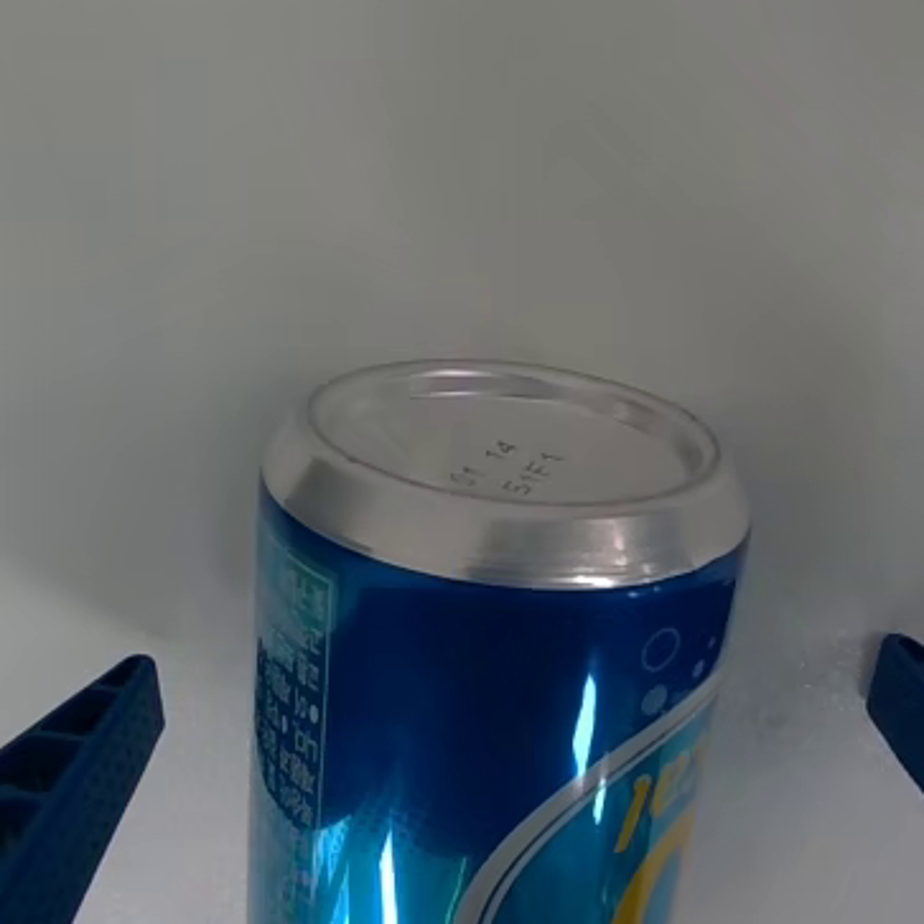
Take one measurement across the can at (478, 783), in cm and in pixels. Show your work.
Actual span ≈ 4.6 cm
Opposite edges: (254, 777), (694, 790)
Span in the image = sqrt((694 - 254)^2 + (790 - 777)^2) = 440 px
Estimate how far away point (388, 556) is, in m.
0.087
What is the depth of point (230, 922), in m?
0.167
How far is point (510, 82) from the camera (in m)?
0.123
